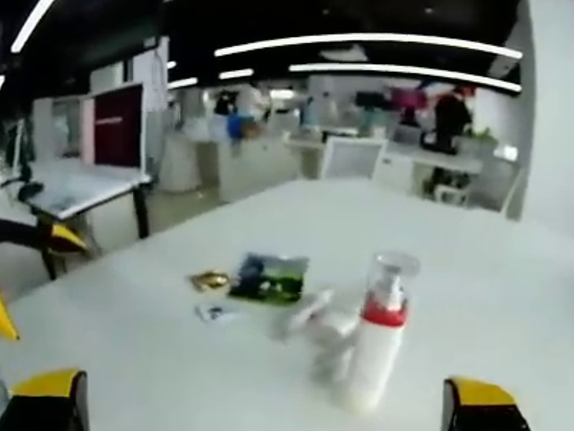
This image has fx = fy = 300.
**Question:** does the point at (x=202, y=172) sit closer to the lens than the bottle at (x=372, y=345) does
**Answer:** no

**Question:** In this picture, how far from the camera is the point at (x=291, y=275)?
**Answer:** ~0.52m

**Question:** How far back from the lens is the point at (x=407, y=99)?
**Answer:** ~4.31m

